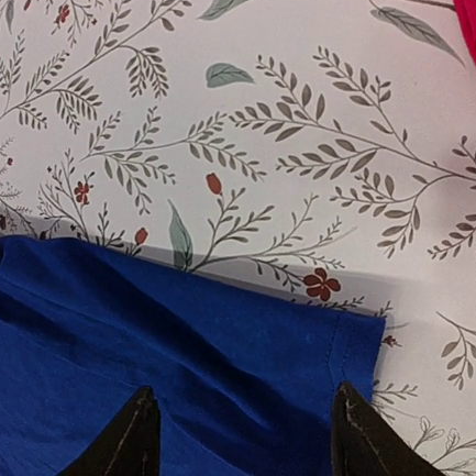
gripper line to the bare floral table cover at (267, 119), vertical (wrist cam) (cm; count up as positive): 6
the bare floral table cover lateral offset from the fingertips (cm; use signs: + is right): 1
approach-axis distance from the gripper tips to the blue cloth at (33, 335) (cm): 11
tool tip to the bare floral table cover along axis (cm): 9
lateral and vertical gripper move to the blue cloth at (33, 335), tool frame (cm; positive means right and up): [-15, -10]
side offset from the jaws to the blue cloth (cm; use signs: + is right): -15
